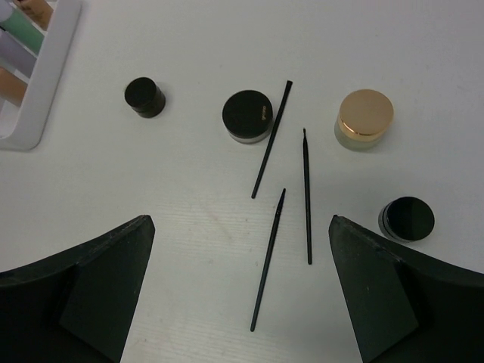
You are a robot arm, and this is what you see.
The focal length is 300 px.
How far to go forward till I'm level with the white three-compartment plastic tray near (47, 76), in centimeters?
31.3 centimeters
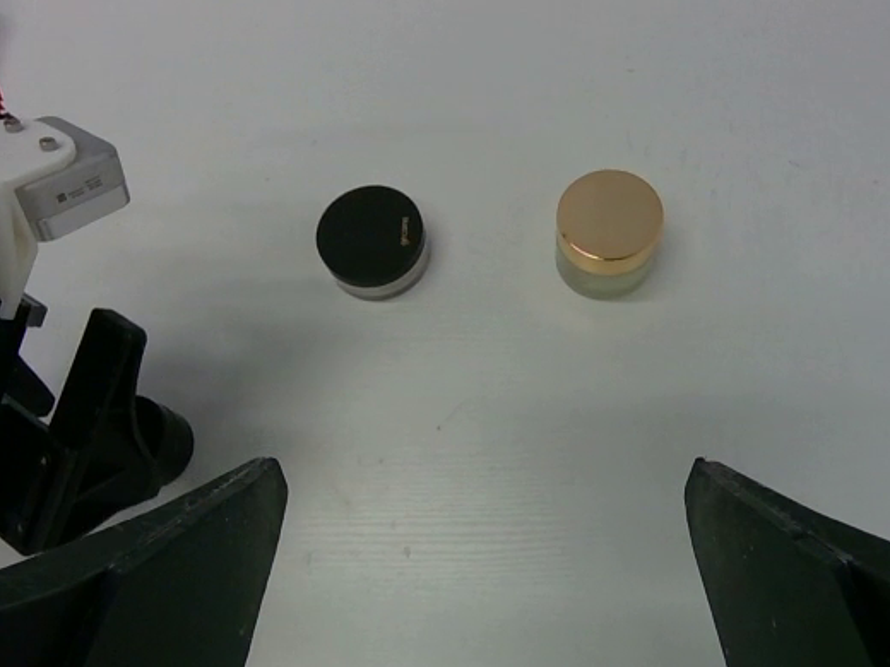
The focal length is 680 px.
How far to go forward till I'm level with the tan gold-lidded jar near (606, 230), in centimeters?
20.3 centimeters
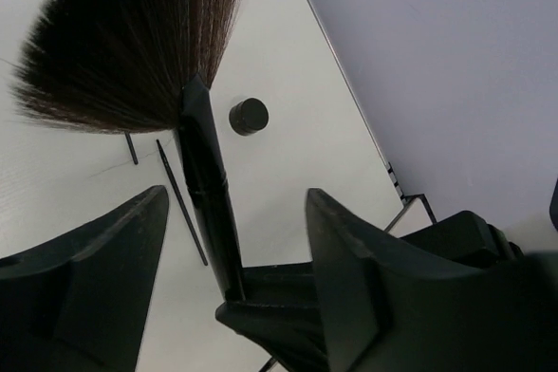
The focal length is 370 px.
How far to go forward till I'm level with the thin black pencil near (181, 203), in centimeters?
15.0 centimeters
